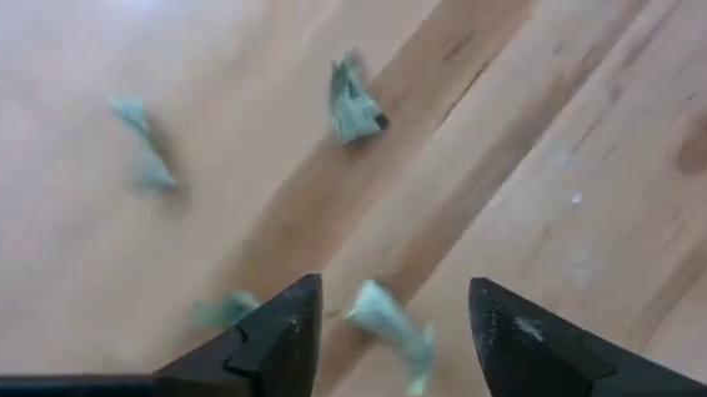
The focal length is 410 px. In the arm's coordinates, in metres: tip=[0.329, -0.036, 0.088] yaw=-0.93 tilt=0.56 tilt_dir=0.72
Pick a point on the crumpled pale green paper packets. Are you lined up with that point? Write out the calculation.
Crumpled pale green paper packets: pixel (394, 330)
Spot straight below the gripper: (395, 307)
Offset right in the image ≈ -0.001 m
Offset up in the image ≈ -0.012 m
Image right, in the arm's axes = (cos(yaw), sin(yaw)) = (cos(-0.93), sin(-0.93)) = (0.598, -0.802)
Image up, in the arm's axes = (-sin(yaw), cos(yaw)) = (0.802, 0.598)
Move = offset right * image right + offset up * image up = -0.001 * (0.598, -0.802) + (-0.012) * (0.802, 0.598) = (-0.010, -0.006) m
Target = tip + move = (0.329, -0.036) + (-0.010, -0.006) = (0.319, -0.042) m
Distance to move = sqrt((-0.010)^2 + (-0.006)^2) = 0.012 m
Lined up (within 0.02 m)? 0.012 < 0.02, so yes
